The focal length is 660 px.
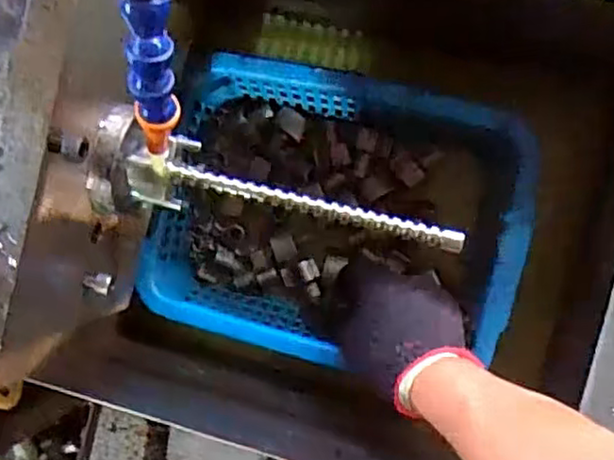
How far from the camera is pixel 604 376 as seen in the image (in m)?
0.509

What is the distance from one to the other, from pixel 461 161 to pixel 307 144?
148mm

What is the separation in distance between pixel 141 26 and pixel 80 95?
10.5cm

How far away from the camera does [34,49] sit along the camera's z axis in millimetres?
364

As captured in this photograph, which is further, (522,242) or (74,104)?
(522,242)

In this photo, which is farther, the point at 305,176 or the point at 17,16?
the point at 305,176

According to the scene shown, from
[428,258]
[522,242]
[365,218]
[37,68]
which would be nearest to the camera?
[37,68]

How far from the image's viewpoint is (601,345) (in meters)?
0.512

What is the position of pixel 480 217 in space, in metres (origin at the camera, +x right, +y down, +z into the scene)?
(0.159, -0.012, 0.608)

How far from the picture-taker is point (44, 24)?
1.187 feet

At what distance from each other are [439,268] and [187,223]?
0.251 metres

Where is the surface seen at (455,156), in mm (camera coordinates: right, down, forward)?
(139, -69, 621)

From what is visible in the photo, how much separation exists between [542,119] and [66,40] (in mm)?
606

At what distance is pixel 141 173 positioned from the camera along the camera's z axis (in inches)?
17.40

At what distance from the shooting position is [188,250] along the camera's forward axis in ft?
2.141

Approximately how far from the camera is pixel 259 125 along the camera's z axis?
0.651 meters

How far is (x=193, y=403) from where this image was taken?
57.2cm

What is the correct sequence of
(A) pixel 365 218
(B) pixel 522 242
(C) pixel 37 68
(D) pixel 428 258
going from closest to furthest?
(C) pixel 37 68
(A) pixel 365 218
(B) pixel 522 242
(D) pixel 428 258

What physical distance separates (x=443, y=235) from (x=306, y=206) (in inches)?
3.63

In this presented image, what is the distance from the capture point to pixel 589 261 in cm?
59.4

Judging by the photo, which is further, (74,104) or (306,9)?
(306,9)

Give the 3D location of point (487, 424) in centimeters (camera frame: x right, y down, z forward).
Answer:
(10.9, 11.8, 40.2)

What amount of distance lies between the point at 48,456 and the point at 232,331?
41.9 centimetres
